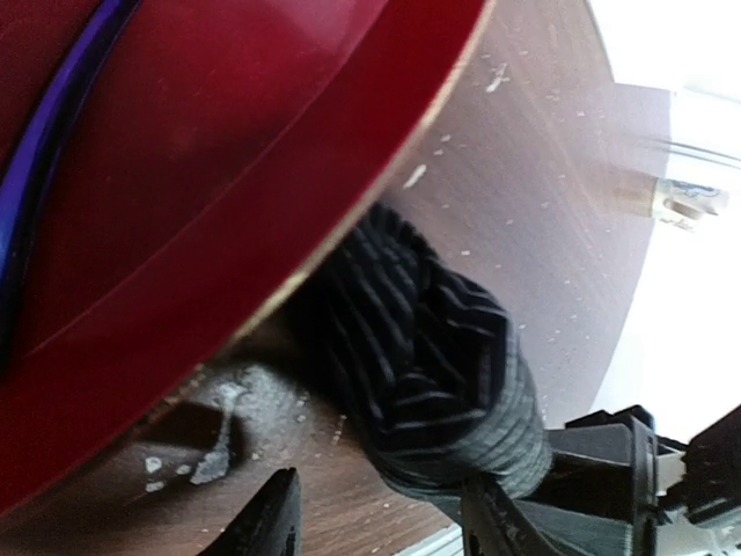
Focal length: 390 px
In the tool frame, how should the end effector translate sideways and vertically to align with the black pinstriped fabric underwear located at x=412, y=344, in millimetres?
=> right by 6 millimetres, up by 42 millimetres
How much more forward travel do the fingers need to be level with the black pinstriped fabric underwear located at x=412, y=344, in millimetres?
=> 6 millimetres
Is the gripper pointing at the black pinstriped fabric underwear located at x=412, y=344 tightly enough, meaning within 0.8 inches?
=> no
